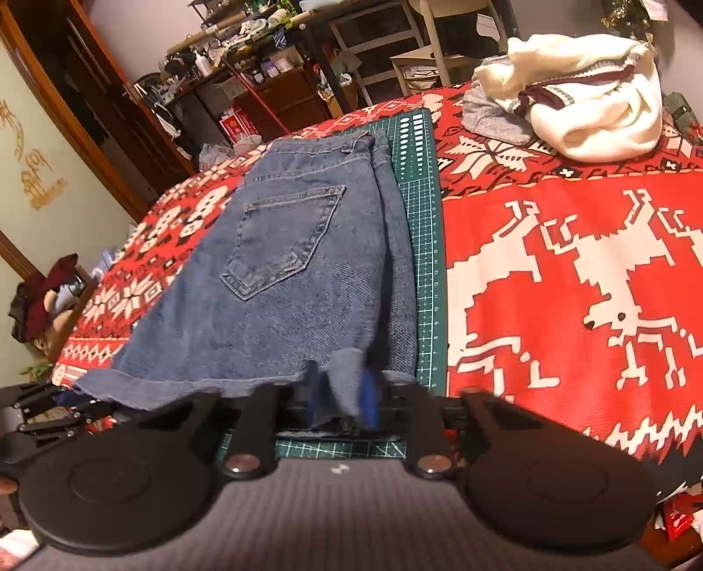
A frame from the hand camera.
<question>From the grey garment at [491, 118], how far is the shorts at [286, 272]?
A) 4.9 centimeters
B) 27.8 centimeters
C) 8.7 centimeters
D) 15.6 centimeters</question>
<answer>B</answer>
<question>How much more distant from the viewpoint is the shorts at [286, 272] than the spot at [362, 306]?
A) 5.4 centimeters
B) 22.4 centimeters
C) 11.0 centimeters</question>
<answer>A</answer>
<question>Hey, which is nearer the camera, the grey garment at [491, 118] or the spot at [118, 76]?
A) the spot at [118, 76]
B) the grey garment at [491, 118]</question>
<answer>B</answer>
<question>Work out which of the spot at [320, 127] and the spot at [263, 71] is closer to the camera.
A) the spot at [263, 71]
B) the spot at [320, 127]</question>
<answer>B</answer>
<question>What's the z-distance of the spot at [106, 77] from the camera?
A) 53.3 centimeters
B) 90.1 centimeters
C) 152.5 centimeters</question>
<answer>C</answer>
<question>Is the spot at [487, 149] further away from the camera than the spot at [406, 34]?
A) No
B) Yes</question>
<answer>A</answer>
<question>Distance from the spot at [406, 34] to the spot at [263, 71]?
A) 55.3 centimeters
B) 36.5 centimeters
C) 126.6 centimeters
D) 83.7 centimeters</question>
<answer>D</answer>
